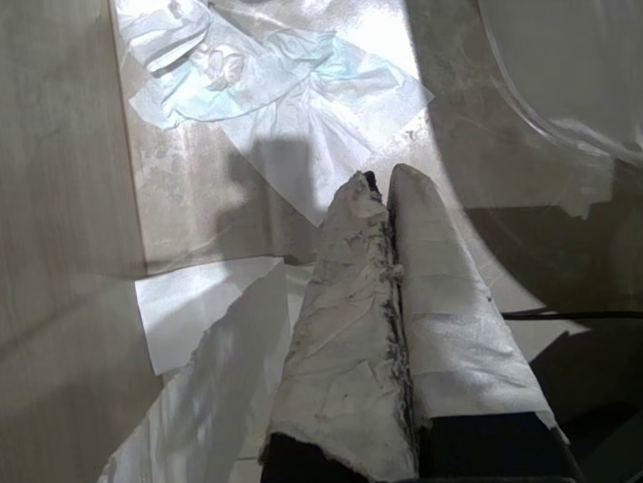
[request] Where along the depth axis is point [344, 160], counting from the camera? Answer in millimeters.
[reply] That's 604 mm.
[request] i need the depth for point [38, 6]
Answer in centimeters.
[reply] I'd estimate 43.2 cm.
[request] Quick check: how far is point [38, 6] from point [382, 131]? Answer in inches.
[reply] approx 12.8 in
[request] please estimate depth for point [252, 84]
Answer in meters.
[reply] I'd say 0.584 m.
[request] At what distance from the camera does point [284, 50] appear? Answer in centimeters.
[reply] I'd say 58.2 cm.
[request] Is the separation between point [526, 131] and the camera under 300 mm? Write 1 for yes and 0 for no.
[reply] 0
